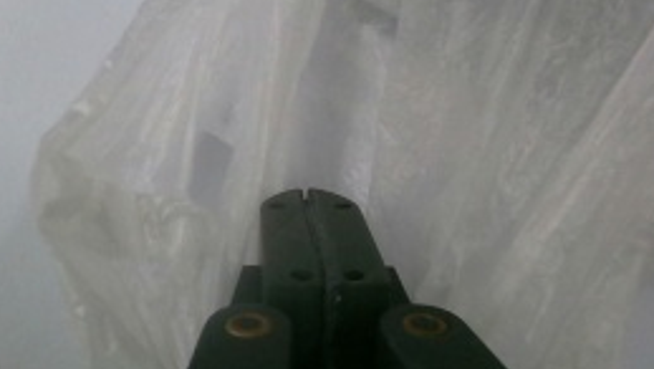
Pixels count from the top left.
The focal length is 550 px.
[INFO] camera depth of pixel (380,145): 11 centimeters
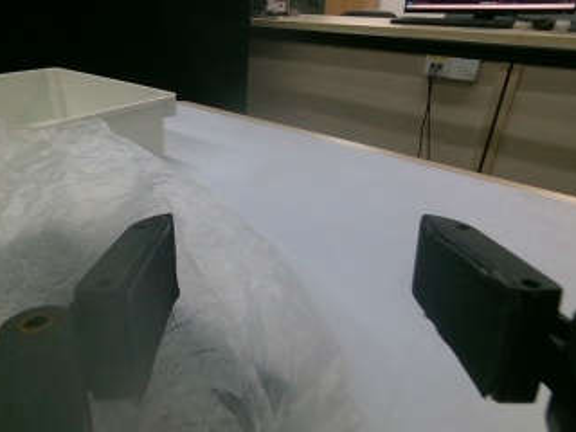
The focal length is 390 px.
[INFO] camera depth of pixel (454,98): 141 centimeters
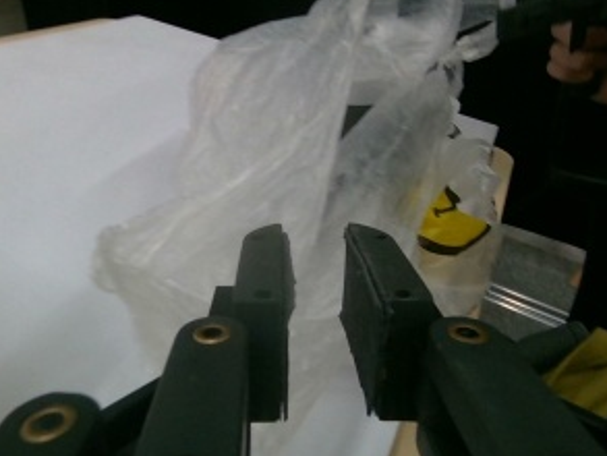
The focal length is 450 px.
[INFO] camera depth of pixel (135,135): 36 centimeters
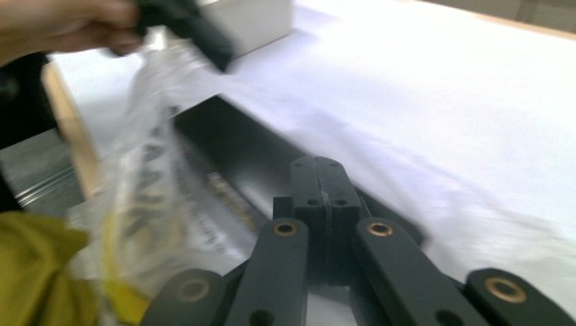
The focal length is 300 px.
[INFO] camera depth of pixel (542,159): 23 centimeters
